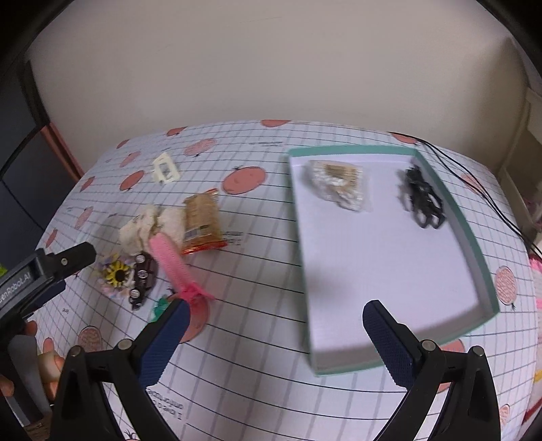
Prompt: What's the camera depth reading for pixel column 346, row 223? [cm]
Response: 23.9 cm.

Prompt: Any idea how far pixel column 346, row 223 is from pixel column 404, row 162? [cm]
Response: 18.7 cm.

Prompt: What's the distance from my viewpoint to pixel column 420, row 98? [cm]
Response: 29.1 cm.

